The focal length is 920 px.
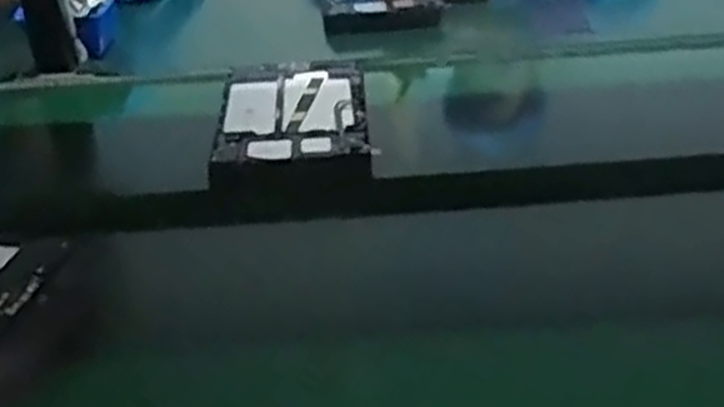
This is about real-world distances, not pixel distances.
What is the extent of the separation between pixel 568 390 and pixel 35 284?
15.39 inches

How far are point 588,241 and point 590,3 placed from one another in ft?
1.919

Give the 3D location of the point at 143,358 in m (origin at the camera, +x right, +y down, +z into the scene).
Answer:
(-0.146, 0.103, 0.611)

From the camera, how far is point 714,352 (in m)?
0.644

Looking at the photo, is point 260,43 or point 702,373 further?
point 260,43

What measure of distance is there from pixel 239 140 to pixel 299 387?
342mm

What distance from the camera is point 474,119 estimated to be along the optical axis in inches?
66.46

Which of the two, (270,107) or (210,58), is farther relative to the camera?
(210,58)

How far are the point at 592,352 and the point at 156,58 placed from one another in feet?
3.436

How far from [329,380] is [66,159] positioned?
1.913 ft

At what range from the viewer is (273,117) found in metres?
0.933

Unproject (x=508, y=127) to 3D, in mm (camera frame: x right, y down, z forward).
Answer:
(271, -143, 1710)

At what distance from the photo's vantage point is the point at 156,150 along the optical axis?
0.996m

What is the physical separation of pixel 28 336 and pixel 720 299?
493 millimetres

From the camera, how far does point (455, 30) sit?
1.185 metres

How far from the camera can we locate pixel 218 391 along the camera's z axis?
1.932ft

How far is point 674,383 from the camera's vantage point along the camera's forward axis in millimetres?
628

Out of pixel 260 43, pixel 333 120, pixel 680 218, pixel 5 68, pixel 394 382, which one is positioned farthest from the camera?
pixel 260 43

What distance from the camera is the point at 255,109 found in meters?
0.952

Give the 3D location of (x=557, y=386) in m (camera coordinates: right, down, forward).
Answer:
(0.131, 0.122, 0.628)

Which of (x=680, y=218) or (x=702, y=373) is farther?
(x=680, y=218)

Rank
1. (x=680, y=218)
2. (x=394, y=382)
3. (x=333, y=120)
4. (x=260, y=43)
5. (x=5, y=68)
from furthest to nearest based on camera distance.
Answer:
1. (x=260, y=43)
2. (x=5, y=68)
3. (x=333, y=120)
4. (x=680, y=218)
5. (x=394, y=382)

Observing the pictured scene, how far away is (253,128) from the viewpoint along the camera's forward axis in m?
0.931
